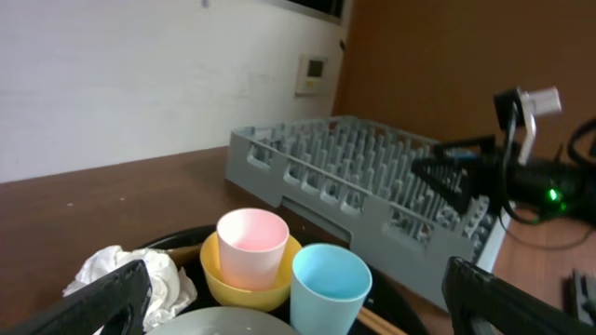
What left/right and up/down correction puts the white tissue near (174,291) dead ahead of the jaws?
A) 13 centimetres to the left / 17 centimetres down B) 13 centimetres to the right / 17 centimetres down C) 13 centimetres to the right / 17 centimetres up D) 13 centimetres to the left / 17 centimetres up

A) 13 centimetres to the left / 17 centimetres down

How much reach is still needed along the approach axis to get level with the white tissue near (174,291)?
A) 4 centimetres B) 2 centimetres C) 15 centimetres D) 8 centimetres

C) 15 centimetres

